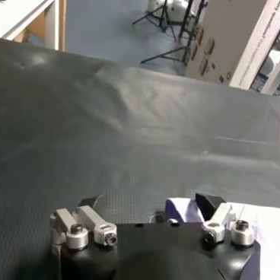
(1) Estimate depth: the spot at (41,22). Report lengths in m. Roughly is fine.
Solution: 1.87 metres
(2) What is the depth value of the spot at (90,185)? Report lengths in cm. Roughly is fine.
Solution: 23 centimetres
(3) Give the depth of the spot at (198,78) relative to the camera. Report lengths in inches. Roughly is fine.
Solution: 65 inches
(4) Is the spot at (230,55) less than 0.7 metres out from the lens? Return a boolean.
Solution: false
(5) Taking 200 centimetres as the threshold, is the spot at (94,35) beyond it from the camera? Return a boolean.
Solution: true
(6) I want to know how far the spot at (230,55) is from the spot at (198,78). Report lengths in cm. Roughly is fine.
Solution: 43 centimetres
